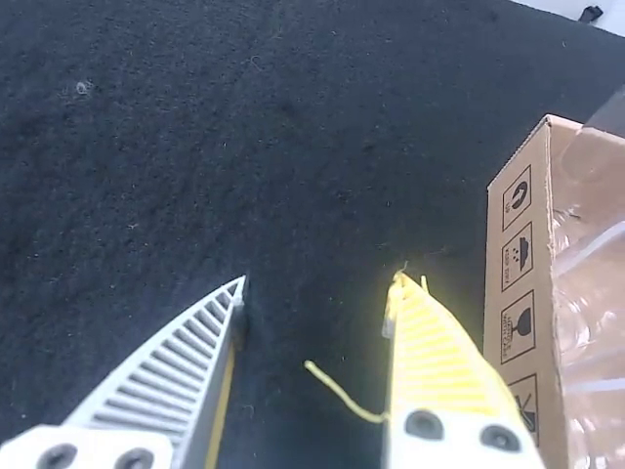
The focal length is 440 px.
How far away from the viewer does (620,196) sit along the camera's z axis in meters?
0.190

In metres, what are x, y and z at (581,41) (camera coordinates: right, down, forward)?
(0.183, -0.131, 0.298)

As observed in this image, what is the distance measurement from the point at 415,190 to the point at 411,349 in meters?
0.114

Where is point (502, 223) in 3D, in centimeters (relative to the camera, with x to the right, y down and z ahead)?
(7.9, -0.5, 18.2)

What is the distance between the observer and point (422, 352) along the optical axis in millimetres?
104

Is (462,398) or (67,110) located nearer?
(462,398)

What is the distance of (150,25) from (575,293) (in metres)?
0.263

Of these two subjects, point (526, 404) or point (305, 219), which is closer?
point (526, 404)

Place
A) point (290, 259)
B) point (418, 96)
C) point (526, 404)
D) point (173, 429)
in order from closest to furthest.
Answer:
point (173, 429) → point (526, 404) → point (290, 259) → point (418, 96)

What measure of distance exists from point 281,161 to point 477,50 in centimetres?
16.0

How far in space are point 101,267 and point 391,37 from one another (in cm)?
21.9

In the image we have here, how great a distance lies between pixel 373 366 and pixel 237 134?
12.7cm

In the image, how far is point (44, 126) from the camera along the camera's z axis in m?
0.207

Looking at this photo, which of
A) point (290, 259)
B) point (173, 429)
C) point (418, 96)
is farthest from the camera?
point (418, 96)

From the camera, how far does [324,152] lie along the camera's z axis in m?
0.214

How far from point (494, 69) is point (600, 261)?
13.8 cm

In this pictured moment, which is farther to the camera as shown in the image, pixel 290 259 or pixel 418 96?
pixel 418 96

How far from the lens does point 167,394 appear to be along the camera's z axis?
9.4 centimetres

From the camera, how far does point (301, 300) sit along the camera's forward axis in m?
0.169

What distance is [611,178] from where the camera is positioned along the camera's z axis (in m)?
0.183

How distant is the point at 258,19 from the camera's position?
276 mm

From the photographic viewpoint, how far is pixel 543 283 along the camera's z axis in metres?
0.139

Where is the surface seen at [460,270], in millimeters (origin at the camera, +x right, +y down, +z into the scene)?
(62, 14, 183)
